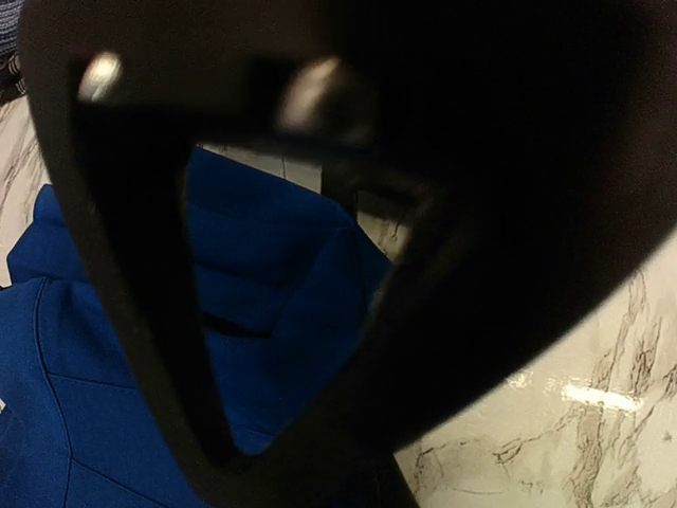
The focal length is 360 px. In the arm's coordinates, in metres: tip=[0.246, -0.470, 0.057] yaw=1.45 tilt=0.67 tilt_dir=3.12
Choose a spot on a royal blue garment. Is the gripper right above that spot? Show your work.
Royal blue garment: pixel (288, 269)
Spot straight below the gripper: (357, 418)
Gap right in the picture ≈ -0.028 m
Gap up in the picture ≈ 0.061 m
Picture right, in the arm's axes = (cos(yaw), sin(yaw)) = (cos(1.45), sin(1.45)) = (0.121, 0.993)
Picture up, in the arm's axes = (-sin(yaw), cos(yaw)) = (-0.993, 0.121)
Move = gap right × picture right + gap up × picture up = -0.028 × (0.121, 0.993) + 0.061 × (-0.993, 0.121) = (-0.064, -0.020) m
Goal = tip + move = (0.246, -0.470) + (-0.064, -0.020) = (0.182, -0.490) m
Distance to move = √((-0.064)² + (-0.020)²) = 0.067 m
Lined up (within 0.02 m)? 0.067 ≥ 0.02, so no
